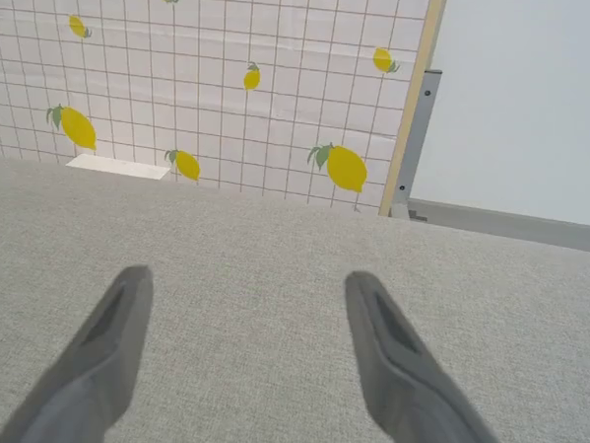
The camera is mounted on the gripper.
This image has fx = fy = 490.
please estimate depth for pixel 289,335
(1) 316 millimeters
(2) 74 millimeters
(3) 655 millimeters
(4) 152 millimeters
1
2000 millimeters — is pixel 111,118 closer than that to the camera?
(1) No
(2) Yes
2
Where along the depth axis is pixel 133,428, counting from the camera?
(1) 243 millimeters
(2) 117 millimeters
1
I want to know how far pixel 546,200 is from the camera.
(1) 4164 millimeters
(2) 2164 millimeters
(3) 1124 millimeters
3
